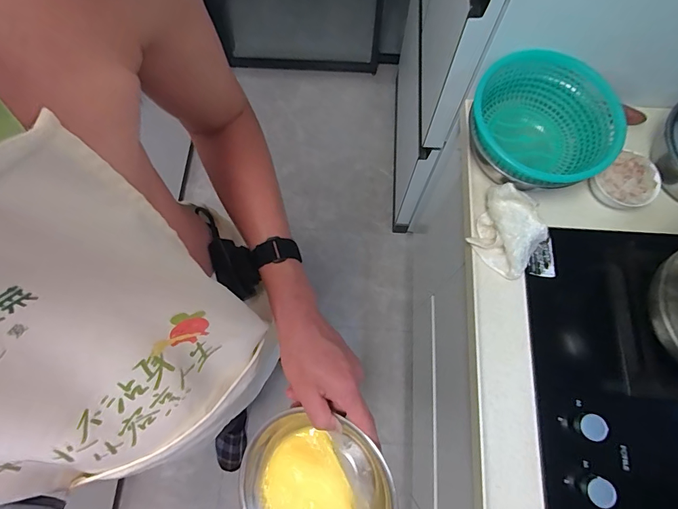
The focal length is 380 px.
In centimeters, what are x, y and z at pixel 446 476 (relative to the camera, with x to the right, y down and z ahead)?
(36.6, 75.8, 131.2)

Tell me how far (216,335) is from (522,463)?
1.812ft

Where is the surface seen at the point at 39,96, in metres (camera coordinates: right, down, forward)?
(-0.135, -0.072, 0.174)

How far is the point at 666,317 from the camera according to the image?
1.930 feet

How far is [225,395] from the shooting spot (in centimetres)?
42.7

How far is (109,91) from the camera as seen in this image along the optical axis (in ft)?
0.686

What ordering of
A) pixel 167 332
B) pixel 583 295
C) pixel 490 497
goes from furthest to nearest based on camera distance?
pixel 583 295, pixel 490 497, pixel 167 332

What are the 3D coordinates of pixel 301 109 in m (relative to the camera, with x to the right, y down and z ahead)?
(-0.173, -0.673, 1.790)

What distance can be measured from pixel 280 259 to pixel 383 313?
119.0 cm

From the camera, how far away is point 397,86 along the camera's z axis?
176.4cm

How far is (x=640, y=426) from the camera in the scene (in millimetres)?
714

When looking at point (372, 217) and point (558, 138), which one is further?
point (372, 217)

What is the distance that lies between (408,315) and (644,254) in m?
0.882

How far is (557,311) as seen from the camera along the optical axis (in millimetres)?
898

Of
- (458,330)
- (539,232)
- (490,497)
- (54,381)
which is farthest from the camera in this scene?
(458,330)

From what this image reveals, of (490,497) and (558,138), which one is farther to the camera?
(558,138)

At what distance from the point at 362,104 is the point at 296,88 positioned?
0.321 meters

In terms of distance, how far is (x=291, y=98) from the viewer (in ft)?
5.894

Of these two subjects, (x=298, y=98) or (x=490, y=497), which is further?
(x=298, y=98)

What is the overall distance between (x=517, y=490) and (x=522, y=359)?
20.2 centimetres

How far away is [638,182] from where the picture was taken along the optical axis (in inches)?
28.23

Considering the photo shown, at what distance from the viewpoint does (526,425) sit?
0.634 metres

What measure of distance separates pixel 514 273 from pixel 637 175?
0.998 feet
